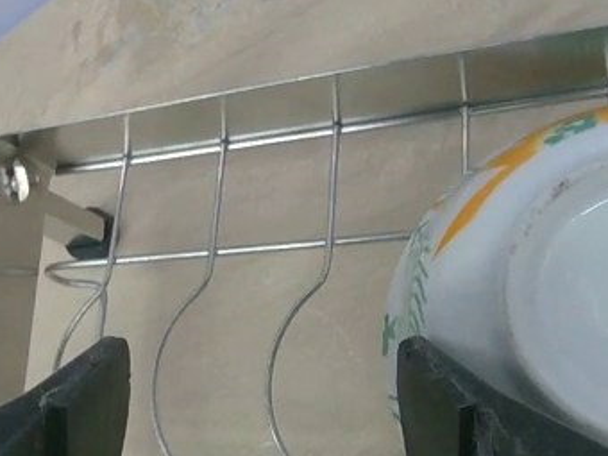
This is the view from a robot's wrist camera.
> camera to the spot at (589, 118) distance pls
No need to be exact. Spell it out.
Fourteen centimetres
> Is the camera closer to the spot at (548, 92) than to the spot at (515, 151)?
Nope
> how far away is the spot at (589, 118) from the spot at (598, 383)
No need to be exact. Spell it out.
Five centimetres
